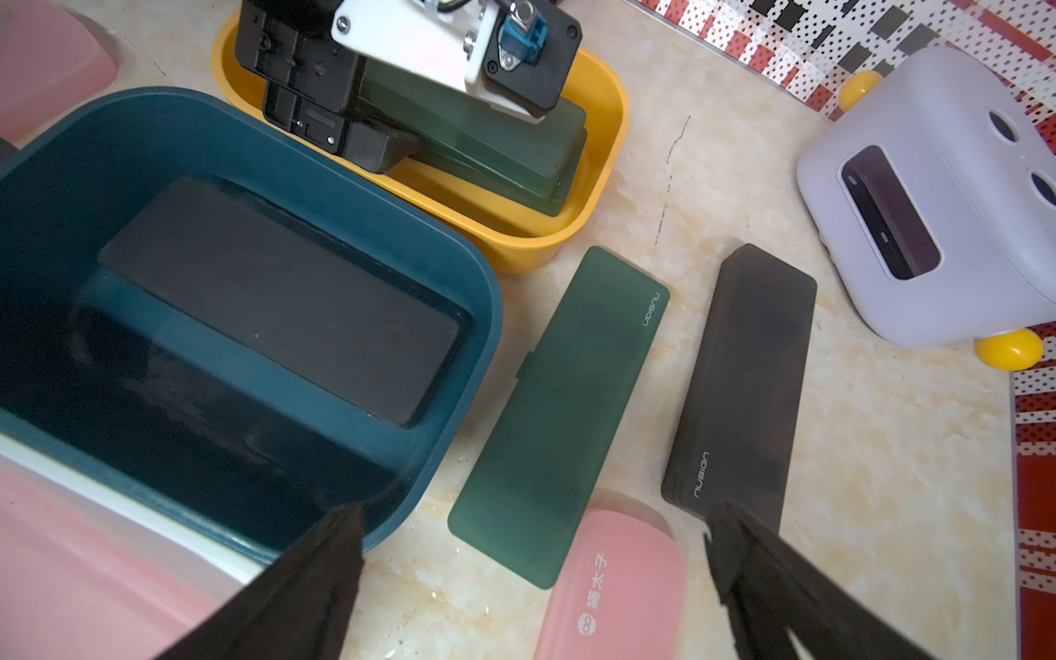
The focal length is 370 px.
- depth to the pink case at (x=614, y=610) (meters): 0.215
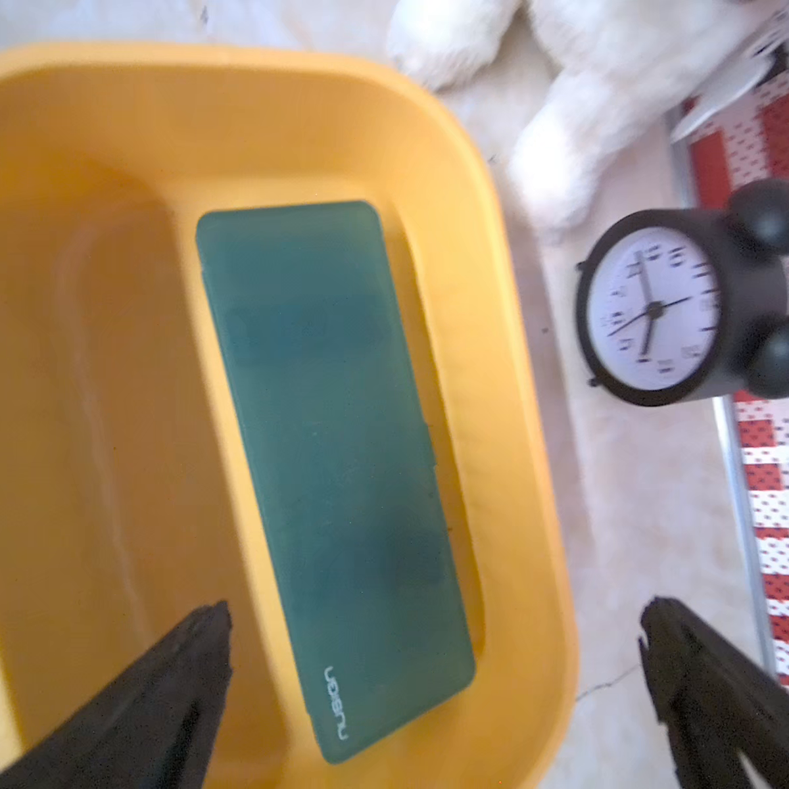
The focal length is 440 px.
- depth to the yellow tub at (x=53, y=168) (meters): 0.137
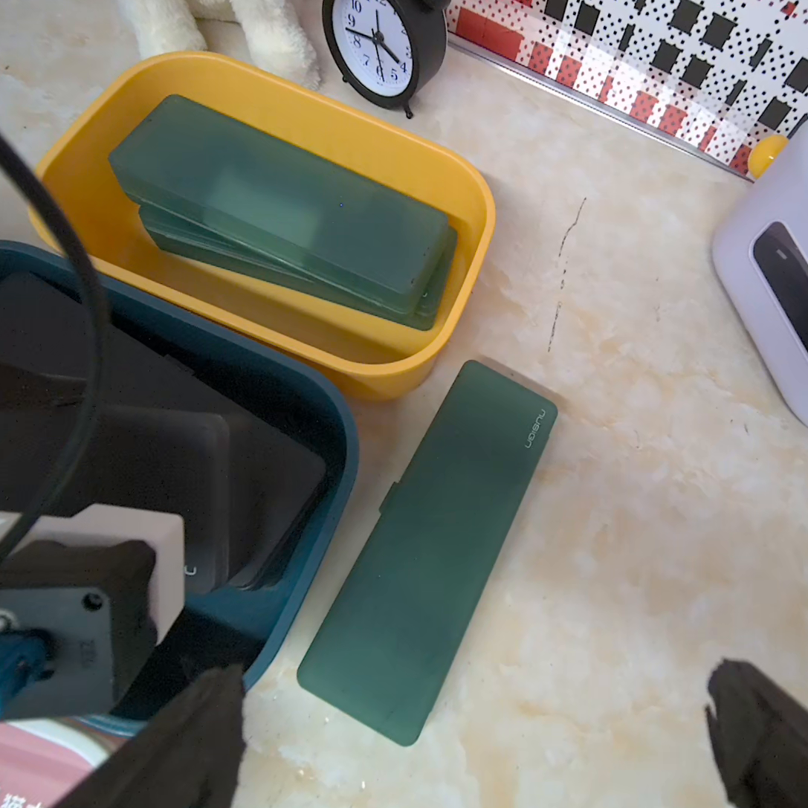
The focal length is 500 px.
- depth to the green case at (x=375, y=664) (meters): 0.256
